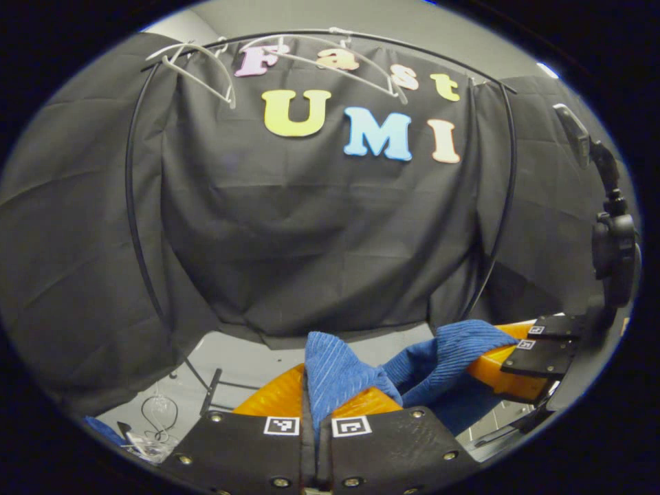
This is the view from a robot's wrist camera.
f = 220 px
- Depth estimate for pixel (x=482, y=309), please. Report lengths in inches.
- about 37.5 in
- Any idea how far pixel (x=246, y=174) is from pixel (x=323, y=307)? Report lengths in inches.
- about 33.4 in
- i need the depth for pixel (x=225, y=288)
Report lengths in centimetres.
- about 107.3 cm
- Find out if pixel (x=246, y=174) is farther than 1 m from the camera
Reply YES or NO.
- NO
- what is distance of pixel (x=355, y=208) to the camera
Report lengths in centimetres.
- about 97.7 cm
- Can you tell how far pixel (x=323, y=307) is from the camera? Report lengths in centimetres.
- about 114.6 cm
